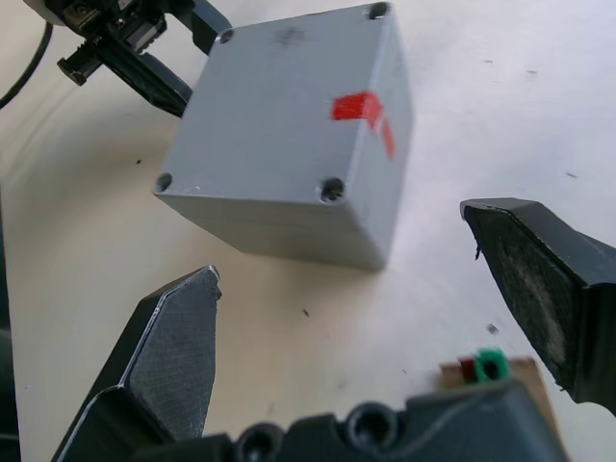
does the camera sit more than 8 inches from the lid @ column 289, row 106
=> No.
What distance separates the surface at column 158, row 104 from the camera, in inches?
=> About 7.7 inches.
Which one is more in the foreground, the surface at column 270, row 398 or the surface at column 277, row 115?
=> The surface at column 277, row 115.
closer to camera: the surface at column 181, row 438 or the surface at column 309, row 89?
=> The surface at column 181, row 438.
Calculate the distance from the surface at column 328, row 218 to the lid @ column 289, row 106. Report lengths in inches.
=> About 1.7 inches.
